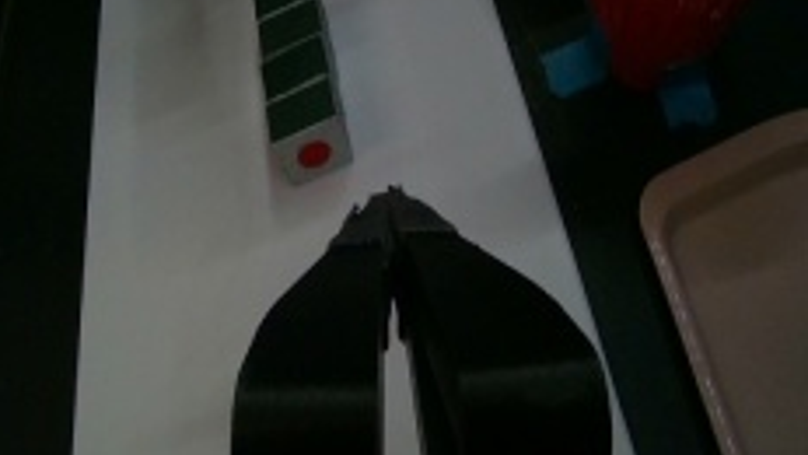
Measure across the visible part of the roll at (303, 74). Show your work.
Real span ≈ 4.0 cm
Endpoints: (263, 82), (335, 68)
Span in pixels = √((335 − 263)² + (82 − 68)²) = 73 px
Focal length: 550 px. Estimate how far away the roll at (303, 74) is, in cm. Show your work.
Depth = focal length × real span / span in pixels = 550 × 4.0 / 73 = 30.1 cm
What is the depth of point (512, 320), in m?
0.085
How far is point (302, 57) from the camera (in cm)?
29.6
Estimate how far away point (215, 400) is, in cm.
27.4
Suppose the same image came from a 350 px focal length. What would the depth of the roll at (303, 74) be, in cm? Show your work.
Depth = focal length × real span / span in pixels = 350 × 4.0 / 73 = 19.2 cm
